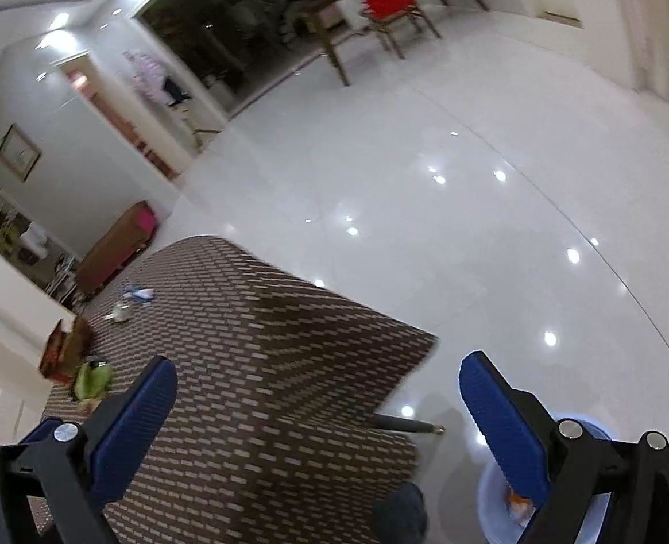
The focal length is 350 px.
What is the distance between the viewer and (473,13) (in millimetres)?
2341

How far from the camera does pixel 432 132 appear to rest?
5.205 ft

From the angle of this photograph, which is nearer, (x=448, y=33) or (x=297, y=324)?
(x=297, y=324)

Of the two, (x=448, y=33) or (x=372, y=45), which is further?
(x=372, y=45)

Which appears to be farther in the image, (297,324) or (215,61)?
(215,61)

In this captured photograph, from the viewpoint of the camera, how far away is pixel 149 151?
3.797 m

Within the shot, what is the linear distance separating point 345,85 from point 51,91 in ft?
9.260

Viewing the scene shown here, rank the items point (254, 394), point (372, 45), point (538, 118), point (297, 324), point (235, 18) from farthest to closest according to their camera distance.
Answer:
point (235, 18) > point (372, 45) > point (538, 118) > point (297, 324) > point (254, 394)

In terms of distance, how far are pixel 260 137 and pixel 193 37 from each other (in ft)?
8.926

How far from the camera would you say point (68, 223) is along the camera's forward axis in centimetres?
303.2

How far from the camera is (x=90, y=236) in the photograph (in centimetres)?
320.0

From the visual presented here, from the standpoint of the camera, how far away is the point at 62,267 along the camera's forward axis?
319.2 cm

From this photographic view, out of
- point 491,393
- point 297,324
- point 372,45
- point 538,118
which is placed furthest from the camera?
point 372,45

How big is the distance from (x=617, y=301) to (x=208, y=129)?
4.719m

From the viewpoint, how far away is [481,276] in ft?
3.306

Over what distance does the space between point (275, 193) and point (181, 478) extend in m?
2.046

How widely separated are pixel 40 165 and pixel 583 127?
14.019ft

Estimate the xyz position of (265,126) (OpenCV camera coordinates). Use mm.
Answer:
(-663, -1421, 3214)

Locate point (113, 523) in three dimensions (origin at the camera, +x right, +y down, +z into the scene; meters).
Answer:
(-0.176, 0.209, 0.192)

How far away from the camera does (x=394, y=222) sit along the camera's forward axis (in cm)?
136.8

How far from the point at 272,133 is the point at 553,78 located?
231.9 cm

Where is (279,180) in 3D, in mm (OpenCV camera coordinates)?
(-347, -584, 2206)

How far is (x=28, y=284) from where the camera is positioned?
1.483m
